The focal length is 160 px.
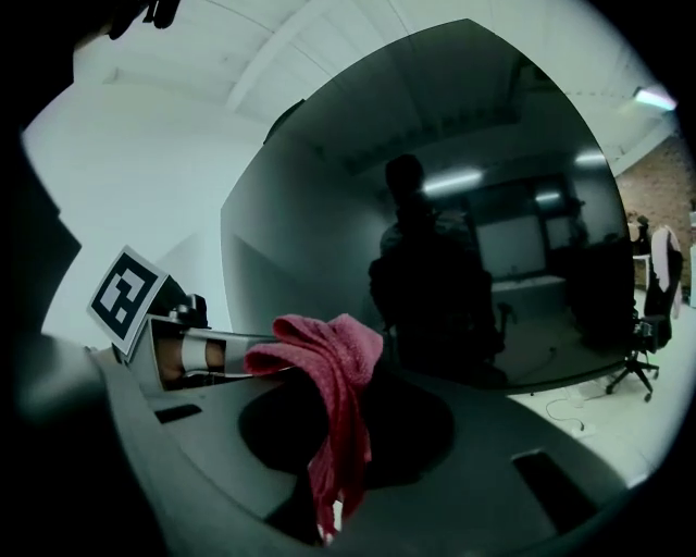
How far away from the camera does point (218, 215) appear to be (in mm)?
840
